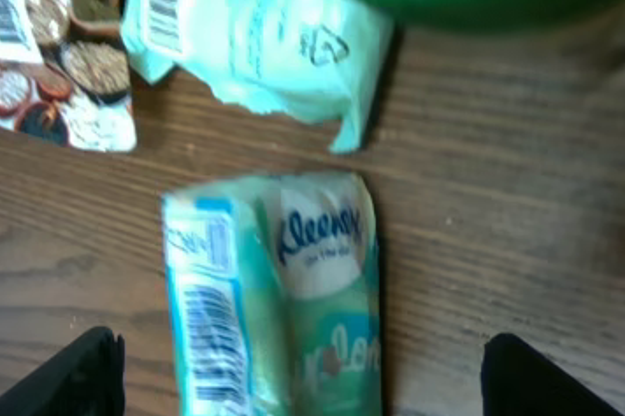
[request] Right or left: which way to slide the gripper toward the small barcode at pixel (215, 344)?
[reply] left
[request] Quick one: lateral offset from the jaws to the small teal pack at pixel (271, 236)? Use cm. Digits only. Use signs: + is left.
[reply] +0.9
[request] In this picture, how far from the camera is the small barcode at pixel (215, 344)? Use cm. Digits only.
[reply] 11.4
[request] Checking: how far is the small teal pack at pixel (271, 236) from my camera right now? Use cm. Digits only.
[reply] 11.3
